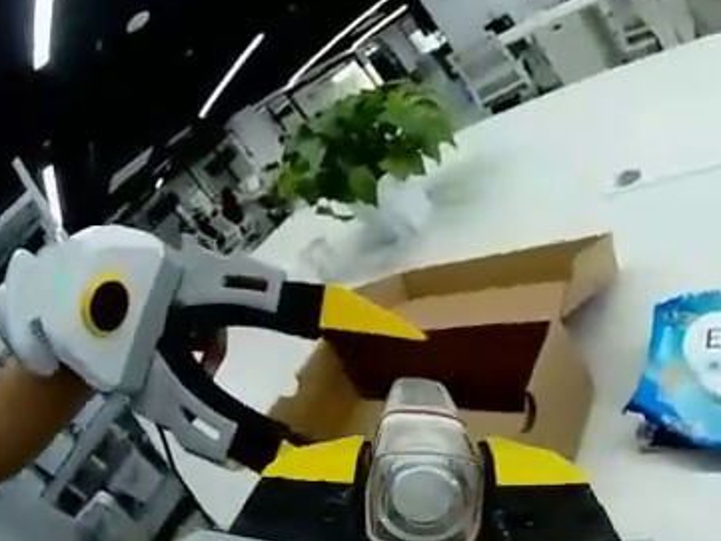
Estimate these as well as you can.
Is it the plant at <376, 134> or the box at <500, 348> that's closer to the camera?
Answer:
The box is closer to the camera.
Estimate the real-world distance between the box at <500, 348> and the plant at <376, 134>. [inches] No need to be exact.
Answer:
Looks like 20 inches.
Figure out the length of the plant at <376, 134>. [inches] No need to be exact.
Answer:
13 inches, roughly.
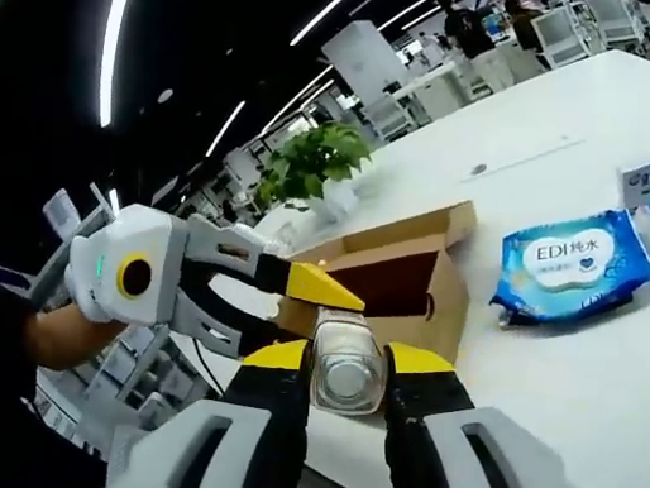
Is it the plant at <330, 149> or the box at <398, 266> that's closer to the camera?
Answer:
The box is closer to the camera.
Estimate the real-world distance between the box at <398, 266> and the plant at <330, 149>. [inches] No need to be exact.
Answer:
Looks like 20 inches.
